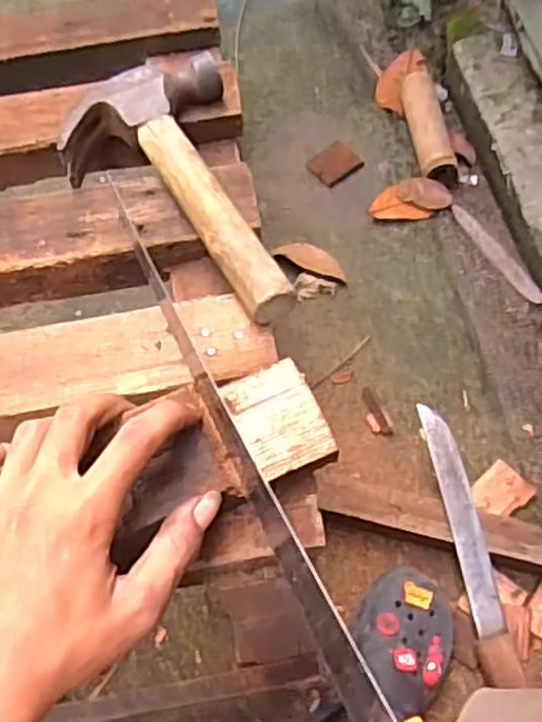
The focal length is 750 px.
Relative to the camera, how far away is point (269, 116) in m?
1.163

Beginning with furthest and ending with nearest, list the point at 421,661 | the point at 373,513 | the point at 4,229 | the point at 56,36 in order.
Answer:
the point at 373,513 > the point at 421,661 > the point at 56,36 > the point at 4,229

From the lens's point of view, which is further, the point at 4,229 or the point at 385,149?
the point at 385,149

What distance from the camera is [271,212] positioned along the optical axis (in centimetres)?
106.0

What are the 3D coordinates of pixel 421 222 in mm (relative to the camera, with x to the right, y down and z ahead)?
(205, -188, 1041)

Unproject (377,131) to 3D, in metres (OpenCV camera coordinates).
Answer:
(0.156, -0.336, 1.124)

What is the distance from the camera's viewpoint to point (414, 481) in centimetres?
84.9

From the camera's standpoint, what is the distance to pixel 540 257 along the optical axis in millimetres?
947

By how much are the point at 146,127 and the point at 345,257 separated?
1.802 feet

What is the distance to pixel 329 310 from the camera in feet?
3.184

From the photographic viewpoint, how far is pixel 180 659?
770 millimetres

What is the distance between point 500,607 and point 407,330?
36.4 cm

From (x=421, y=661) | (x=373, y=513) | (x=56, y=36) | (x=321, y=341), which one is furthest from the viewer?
(x=321, y=341)

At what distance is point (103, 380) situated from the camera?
436mm

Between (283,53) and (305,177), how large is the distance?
0.271 meters

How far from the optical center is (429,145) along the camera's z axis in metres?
1.084

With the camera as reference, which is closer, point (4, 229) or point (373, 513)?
point (4, 229)

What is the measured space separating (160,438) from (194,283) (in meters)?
0.185

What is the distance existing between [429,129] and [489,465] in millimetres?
507

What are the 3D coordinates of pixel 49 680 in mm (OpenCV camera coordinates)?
(-89, 128, 295)

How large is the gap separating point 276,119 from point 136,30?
59.0 cm

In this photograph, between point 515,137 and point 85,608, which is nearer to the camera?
point 85,608

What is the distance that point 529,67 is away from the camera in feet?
3.469
